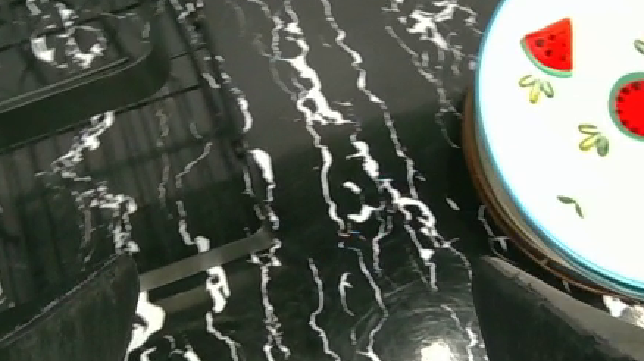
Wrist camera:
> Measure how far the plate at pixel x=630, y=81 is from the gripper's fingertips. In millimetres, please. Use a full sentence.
Right now, the plate at pixel x=630, y=81 is 259 mm from the gripper tips.
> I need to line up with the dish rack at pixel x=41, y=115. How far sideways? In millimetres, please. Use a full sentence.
Measured left/right from the fingertips, the dish rack at pixel x=41, y=115 sits 73 mm left.
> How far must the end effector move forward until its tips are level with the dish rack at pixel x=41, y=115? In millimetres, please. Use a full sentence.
The approach-axis offset between the TCP and the dish rack at pixel x=41, y=115 is 36 mm.
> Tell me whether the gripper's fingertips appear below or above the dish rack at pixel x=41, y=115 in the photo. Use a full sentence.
The gripper's fingertips appear below the dish rack at pixel x=41, y=115 in the photo.
